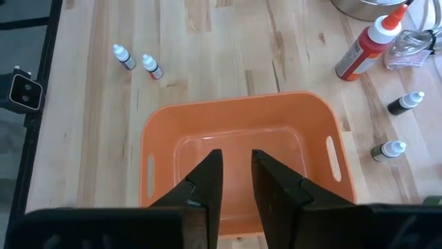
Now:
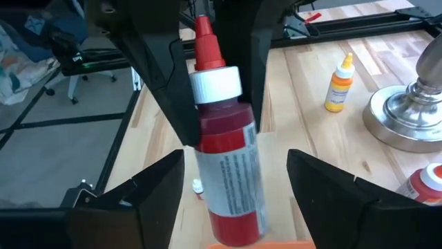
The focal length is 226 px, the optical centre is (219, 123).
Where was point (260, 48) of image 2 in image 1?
moved
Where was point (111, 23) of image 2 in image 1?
moved
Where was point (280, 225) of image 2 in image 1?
[234, 96]
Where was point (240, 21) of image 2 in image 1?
moved
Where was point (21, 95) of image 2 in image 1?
out of view
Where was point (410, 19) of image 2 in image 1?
out of view
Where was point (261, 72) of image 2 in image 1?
out of view
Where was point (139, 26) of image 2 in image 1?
moved
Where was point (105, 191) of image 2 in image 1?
[49, 80]
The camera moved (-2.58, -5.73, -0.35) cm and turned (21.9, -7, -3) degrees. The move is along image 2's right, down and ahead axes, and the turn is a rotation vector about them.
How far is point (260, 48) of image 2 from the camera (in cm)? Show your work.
Same point in image 1: it moved, so can't triangulate
Depth by eye: about 11.6 cm
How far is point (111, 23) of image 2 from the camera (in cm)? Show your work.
Same point in image 1: it moved, so can't triangulate
Depth by eye: about 9.6 cm
